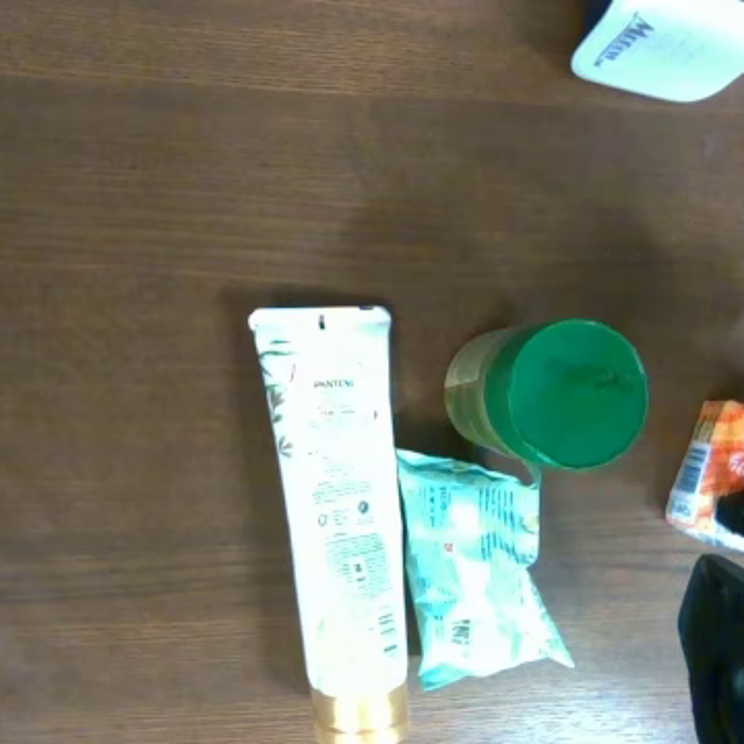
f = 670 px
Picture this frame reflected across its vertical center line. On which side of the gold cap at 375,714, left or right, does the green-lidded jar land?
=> Left.
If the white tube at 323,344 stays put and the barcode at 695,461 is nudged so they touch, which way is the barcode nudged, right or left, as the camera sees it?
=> Left.
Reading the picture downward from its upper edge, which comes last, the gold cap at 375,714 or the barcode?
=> The gold cap.
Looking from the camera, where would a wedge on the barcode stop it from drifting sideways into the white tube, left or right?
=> Left.
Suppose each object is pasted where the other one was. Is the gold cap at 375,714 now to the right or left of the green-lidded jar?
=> Right.
